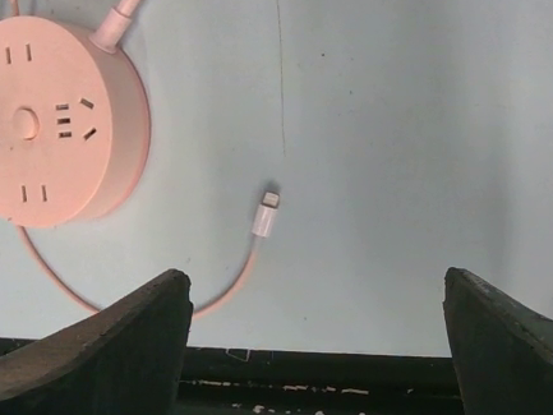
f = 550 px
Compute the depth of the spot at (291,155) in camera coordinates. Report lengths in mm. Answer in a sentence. Its depth is about 251 millimeters.
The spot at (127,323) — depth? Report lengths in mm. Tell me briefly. 106 millimeters.
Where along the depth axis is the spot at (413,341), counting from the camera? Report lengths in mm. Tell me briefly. Estimated at 239 millimeters.
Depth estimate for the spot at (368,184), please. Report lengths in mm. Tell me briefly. Close to 239 millimeters.
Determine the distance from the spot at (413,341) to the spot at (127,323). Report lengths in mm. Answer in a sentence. I get 164 millimeters.
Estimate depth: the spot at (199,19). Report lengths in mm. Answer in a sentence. Its depth is about 262 millimeters.
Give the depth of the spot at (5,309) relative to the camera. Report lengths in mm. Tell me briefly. About 332 millimeters.
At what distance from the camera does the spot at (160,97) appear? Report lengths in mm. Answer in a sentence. I'd say 274 millimeters.
